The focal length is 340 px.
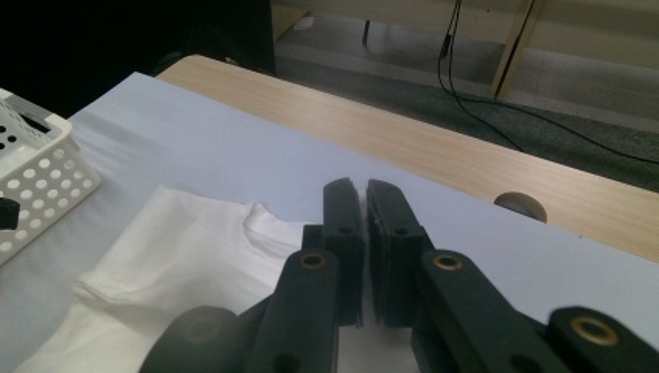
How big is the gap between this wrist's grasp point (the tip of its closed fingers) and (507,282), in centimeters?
22.3

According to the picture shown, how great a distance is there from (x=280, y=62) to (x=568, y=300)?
171.3 centimetres

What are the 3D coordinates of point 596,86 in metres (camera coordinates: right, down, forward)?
(1.147, -0.427, 1.437)

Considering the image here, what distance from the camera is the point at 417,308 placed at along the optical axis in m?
0.078

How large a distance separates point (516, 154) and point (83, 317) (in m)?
0.455

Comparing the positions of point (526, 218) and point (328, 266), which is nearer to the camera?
point (328, 266)

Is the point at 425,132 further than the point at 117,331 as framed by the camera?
Yes

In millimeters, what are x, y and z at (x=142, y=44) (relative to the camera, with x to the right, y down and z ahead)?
(-628, -476, 1129)

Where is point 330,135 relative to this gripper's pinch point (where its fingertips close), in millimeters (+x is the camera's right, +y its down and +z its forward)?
(-7, -69, 312)

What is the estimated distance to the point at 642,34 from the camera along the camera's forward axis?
3.542ft

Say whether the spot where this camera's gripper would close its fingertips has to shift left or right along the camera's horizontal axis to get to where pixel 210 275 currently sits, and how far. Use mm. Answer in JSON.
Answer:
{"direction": "left", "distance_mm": 112}

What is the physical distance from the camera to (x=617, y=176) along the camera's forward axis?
3.771ft

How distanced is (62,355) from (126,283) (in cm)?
6.6

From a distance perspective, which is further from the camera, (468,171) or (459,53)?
(459,53)

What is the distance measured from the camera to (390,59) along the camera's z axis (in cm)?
167.8

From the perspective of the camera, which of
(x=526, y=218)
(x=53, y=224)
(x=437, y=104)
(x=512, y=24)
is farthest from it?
(x=437, y=104)

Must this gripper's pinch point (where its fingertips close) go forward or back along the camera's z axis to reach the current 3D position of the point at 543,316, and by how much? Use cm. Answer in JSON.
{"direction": "forward", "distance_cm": 14.0}

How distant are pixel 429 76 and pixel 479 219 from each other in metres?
1.408

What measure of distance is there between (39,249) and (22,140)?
176mm

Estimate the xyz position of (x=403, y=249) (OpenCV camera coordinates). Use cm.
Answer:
(1.8, 1.5, 7.9)

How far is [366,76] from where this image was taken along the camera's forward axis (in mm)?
1614

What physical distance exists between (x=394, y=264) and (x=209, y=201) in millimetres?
293

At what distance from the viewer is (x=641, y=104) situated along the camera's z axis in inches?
53.09

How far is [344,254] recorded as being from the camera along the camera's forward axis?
82 millimetres

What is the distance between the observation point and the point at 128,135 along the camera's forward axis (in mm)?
418

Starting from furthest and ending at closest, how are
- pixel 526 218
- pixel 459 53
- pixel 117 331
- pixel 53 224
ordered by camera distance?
pixel 459 53 → pixel 53 224 → pixel 526 218 → pixel 117 331

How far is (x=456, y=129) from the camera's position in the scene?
4.408 ft
